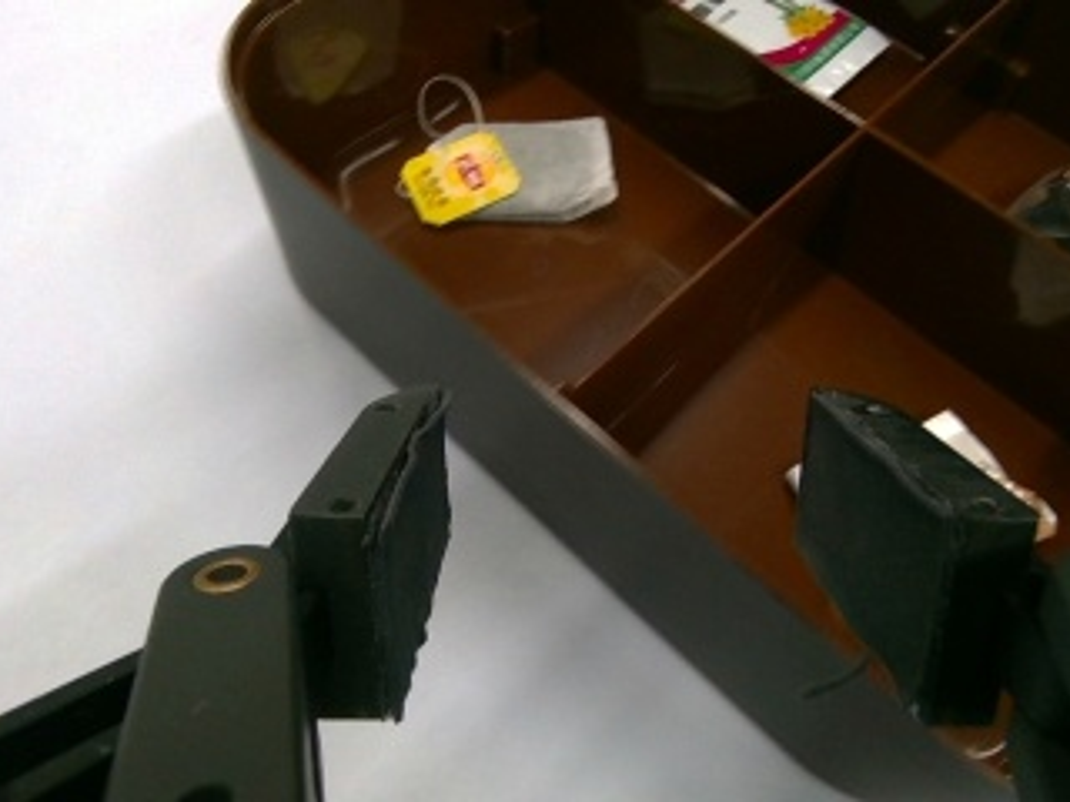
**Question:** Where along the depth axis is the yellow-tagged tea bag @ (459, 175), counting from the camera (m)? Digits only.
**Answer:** 0.221

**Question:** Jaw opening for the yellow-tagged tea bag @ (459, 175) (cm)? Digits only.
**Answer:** 3.2

